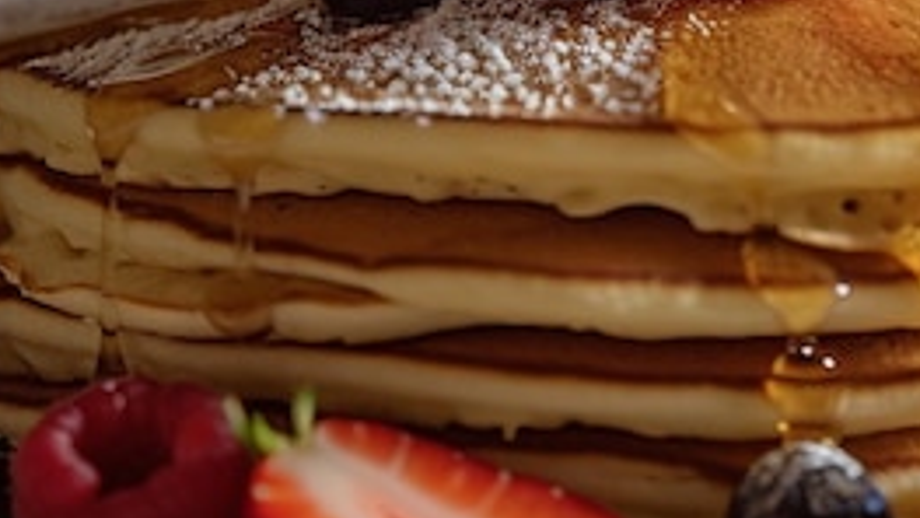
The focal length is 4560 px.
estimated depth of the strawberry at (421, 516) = 15.3 in
